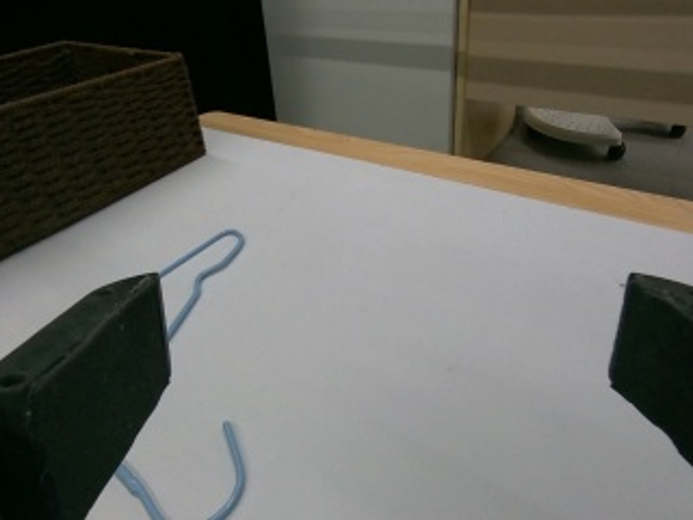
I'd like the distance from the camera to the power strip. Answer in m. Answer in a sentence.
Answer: I'd need a view that shows the power strip, and this one doesn't.
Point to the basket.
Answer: (x=29, y=196)
